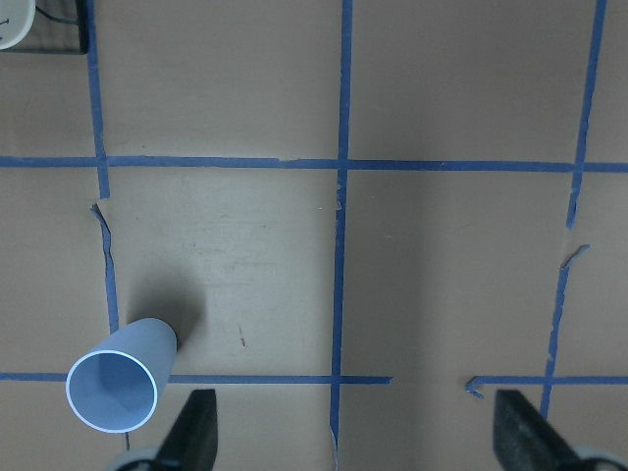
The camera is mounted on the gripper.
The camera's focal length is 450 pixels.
Estimate the blue plastic cup at (114, 387)'s real width, not how big it looks in the image. -> 3.1 inches.
